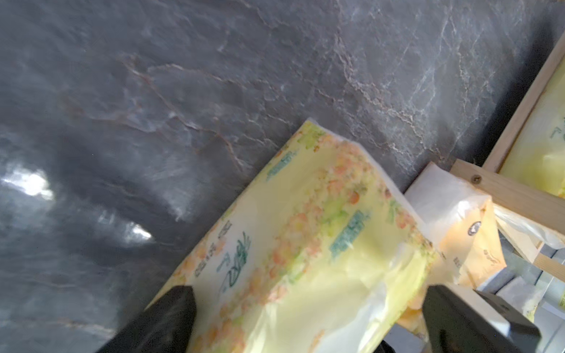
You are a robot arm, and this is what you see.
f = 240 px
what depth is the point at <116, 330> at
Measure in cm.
approx. 11.9 cm
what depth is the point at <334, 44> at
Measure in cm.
approx. 10.6 cm
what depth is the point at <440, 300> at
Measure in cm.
approx. 8.3 cm
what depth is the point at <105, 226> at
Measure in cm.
approx. 10.0 cm
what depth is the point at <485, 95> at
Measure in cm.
approx. 17.1 cm
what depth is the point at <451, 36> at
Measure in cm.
approx. 13.4 cm
